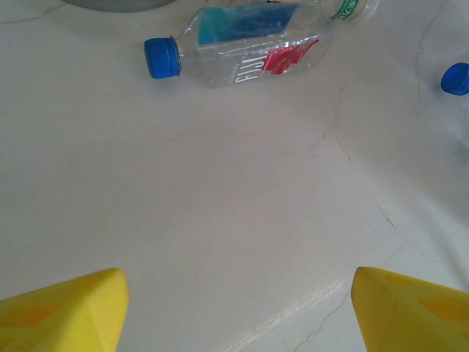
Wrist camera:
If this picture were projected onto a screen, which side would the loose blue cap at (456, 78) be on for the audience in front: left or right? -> Right.
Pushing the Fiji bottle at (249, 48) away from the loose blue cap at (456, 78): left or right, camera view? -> Left.
